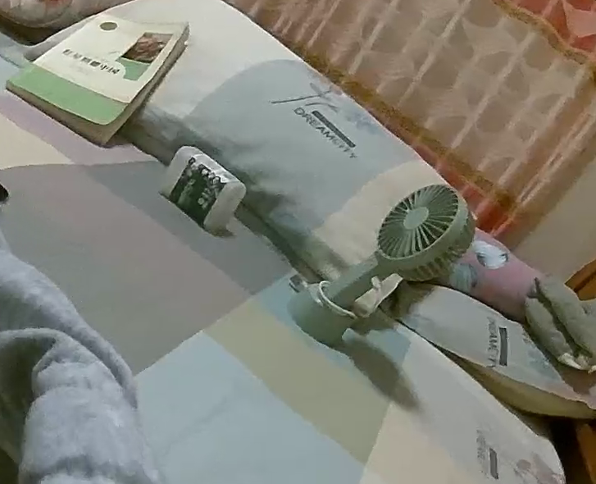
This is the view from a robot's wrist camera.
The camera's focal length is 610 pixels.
am i right that the surface at <260, 11> is further from camera than the surface at <141, 299>
Yes or no?
Yes

Which sits further from the lens, the surface at <550, 303> or the surface at <517, 19>?
The surface at <517, 19>

Distance of the surface at <589, 337> from the lens?
Approx. 88.8 cm

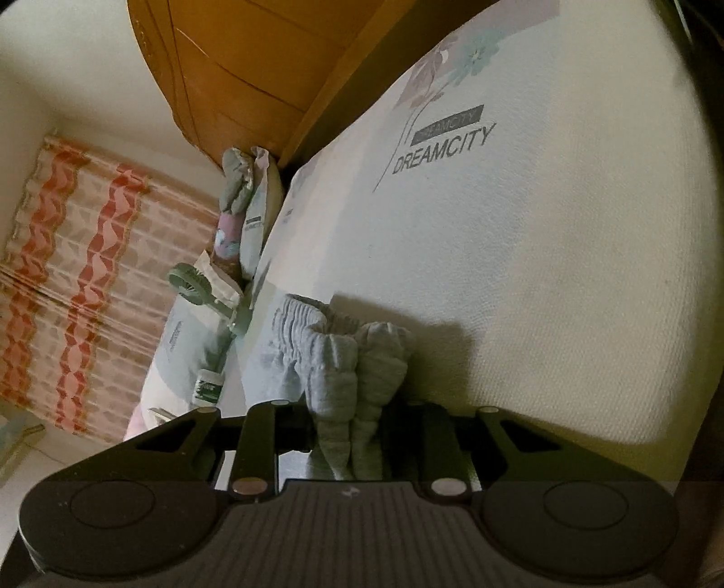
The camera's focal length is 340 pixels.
am i right that the surface at <183, 376> is further from camera than the surface at <86, 389>
Yes or no?
No

Which sits further from the lens, the surface at <83, 204> or the surface at <605, 322>?
The surface at <83, 204>

Distance of the surface at <111, 177> from the lens?
Approx. 194.9 cm

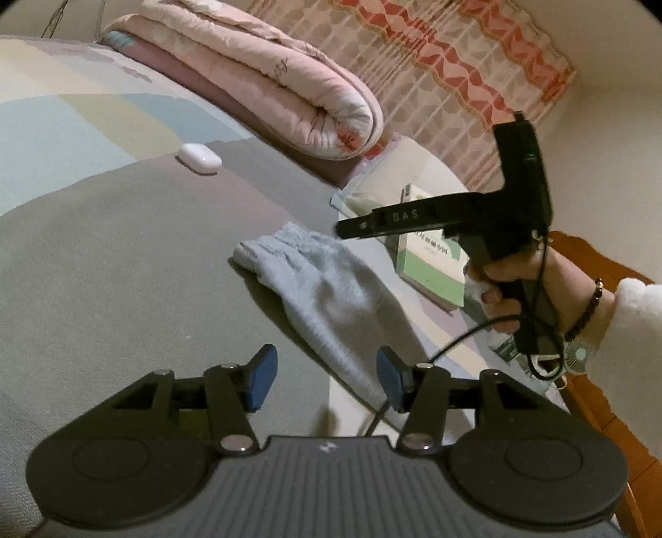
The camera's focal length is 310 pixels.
am i right that the surface at <216, 270> is further from camera than the surface at <363, 65>
Yes or no?
No

Which sits further from the lens, the surface at <349, 127> or the surface at <582, 201>?
The surface at <582, 201>

Distance of the surface at <125, 362> from the lens?
Approx. 11.8 cm

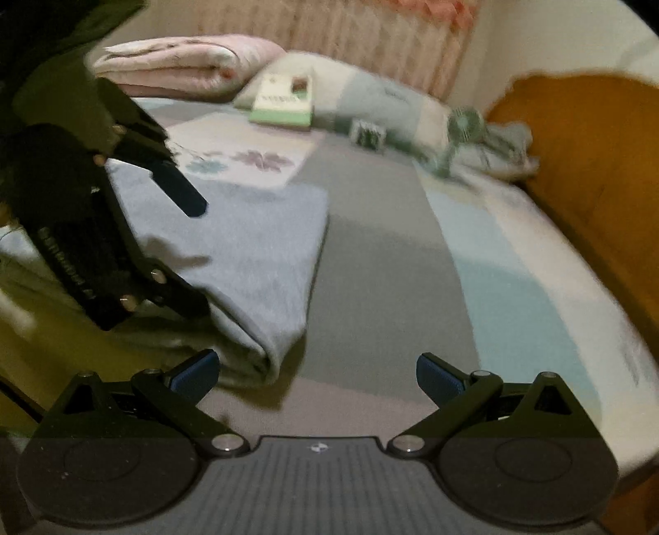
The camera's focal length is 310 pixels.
am i right that the surface at <461, 462> is further from camera than the surface at <231, 284>
Yes or no?
No

Which sits further from the lens, the surface at <452, 149> or the surface at <89, 272>?
The surface at <452, 149>

Distance of the surface at <301, 189> from the lens?
Approx. 36.5 cm

